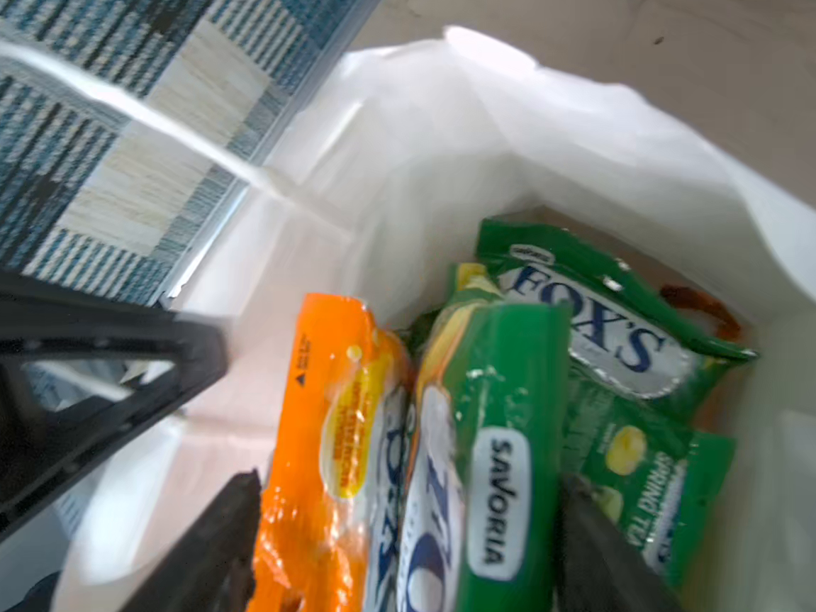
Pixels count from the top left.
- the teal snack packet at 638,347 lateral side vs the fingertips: Right
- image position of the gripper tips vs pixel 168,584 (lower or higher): Higher
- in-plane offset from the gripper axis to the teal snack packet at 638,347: 10.1 cm to the right and 4.5 cm down
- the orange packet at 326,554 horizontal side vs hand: Left
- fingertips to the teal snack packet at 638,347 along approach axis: 10.3 cm
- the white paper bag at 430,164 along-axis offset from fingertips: 11.8 cm
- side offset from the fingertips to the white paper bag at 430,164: 1.0 cm to the right
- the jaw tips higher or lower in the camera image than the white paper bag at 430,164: Lower
